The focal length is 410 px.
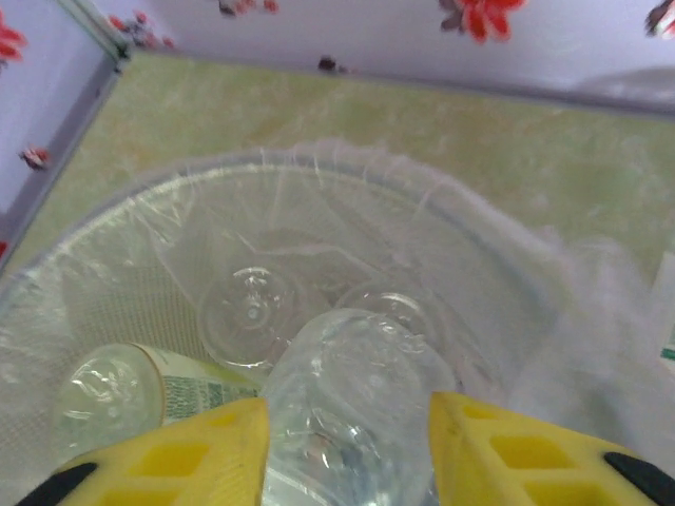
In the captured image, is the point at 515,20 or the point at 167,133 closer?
the point at 515,20

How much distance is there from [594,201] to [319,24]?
371mm

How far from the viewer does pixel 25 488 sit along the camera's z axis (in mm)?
186

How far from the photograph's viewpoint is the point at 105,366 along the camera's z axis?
0.644 ft

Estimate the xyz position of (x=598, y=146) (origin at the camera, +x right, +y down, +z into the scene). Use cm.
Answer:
(26.4, -11.0, 41.6)

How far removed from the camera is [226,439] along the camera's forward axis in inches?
2.79

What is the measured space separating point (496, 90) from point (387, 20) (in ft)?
0.490

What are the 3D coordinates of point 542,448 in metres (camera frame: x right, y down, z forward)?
(0.035, 0.033, 0.069)

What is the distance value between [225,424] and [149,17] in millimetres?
708

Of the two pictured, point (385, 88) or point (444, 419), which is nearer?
point (444, 419)

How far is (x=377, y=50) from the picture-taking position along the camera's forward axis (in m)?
0.500

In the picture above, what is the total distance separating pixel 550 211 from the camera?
407 mm

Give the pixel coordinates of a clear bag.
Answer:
(506,274)

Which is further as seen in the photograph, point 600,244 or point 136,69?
point 136,69

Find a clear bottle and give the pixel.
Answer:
(352, 369)

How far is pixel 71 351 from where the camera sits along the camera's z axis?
0.650 feet

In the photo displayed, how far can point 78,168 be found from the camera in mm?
599

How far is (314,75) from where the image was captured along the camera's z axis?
21.44 inches
